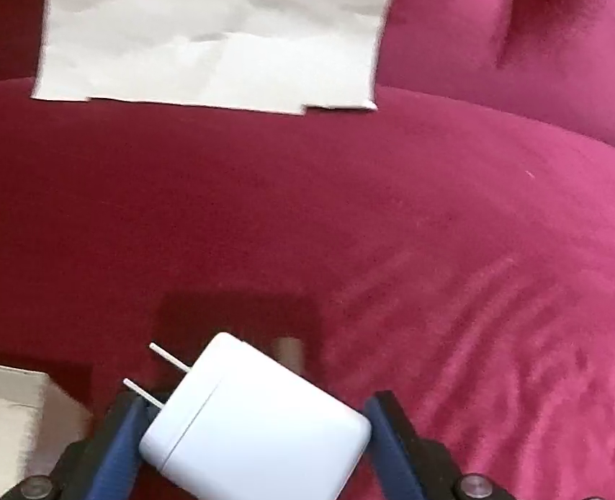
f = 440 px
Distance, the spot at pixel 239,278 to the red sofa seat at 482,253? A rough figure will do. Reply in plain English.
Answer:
approx 18 cm
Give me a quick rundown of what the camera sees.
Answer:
A white two-prong power adapter is between the gripper's blue-padded fingers, over a dark red, velvety cushioned surface. A creased white sheet lies at the top of the view, and part of a pale box-like object shows at the lower left.
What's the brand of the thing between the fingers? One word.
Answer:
Unknown
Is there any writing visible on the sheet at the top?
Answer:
No, the part in view looks blank.
